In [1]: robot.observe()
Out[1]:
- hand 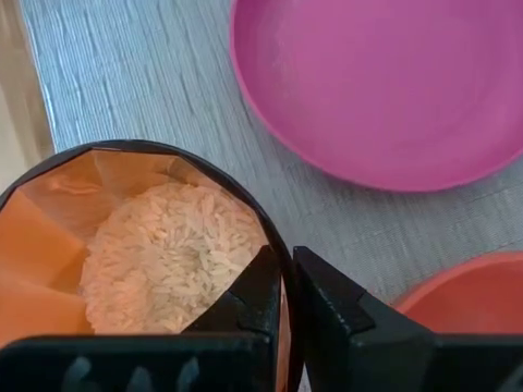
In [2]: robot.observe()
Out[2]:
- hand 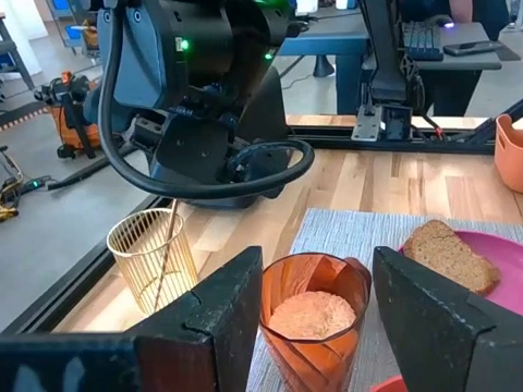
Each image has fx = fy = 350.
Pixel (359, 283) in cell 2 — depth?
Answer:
273 millimetres.
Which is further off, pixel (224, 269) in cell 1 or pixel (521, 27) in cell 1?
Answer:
Pixel (521, 27) in cell 1.
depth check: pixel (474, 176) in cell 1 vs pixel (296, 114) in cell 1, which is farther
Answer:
Pixel (296, 114) in cell 1.
